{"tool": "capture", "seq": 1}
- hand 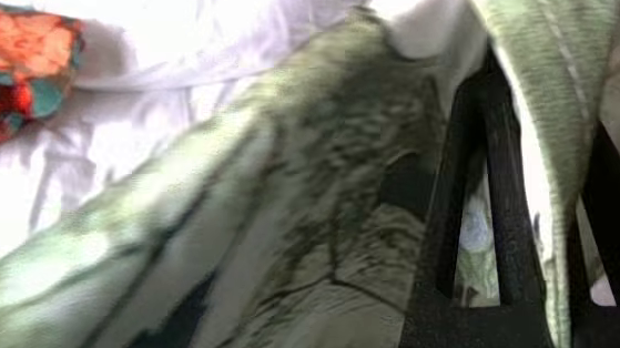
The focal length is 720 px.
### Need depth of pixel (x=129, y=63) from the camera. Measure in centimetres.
92.6 cm.

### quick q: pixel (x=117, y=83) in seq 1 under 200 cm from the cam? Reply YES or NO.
YES.

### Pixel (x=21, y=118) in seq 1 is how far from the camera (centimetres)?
87.2 cm.

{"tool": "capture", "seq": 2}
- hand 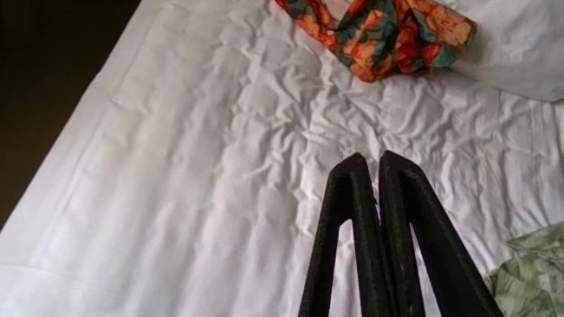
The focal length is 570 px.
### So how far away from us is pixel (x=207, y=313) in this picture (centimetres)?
68.2 cm.

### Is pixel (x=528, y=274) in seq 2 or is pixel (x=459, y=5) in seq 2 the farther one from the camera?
Pixel (x=459, y=5) in seq 2.

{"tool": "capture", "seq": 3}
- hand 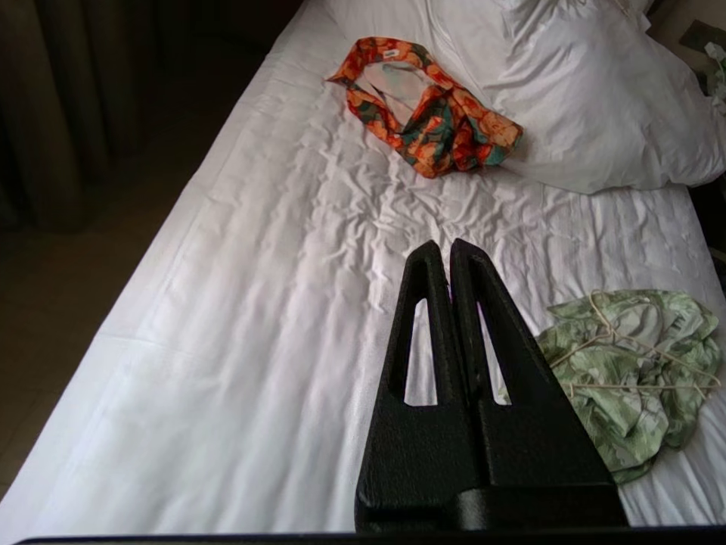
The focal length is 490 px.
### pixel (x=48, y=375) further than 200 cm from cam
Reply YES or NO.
NO.

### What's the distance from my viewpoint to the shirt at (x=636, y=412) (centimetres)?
73.5 cm.

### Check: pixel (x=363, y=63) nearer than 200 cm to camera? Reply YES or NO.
YES.

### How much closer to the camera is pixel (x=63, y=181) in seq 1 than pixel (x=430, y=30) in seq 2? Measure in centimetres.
15.0 cm.

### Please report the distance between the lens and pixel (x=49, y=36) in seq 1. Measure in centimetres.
85.3 cm.

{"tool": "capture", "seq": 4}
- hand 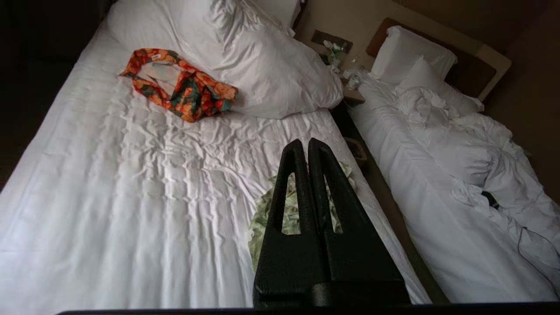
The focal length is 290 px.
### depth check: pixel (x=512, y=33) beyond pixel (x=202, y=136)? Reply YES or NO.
YES.

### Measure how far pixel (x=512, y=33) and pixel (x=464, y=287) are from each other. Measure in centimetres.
262.3 cm.

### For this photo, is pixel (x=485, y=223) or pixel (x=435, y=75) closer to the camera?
Pixel (x=485, y=223).

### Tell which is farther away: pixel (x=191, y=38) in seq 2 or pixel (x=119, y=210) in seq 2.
Pixel (x=191, y=38) in seq 2.

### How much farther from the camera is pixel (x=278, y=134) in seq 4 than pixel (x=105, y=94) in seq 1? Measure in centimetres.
26.3 cm.

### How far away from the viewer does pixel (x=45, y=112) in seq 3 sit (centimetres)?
98.0 cm.

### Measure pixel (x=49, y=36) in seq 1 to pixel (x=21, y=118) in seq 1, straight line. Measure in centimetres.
9.8 cm.

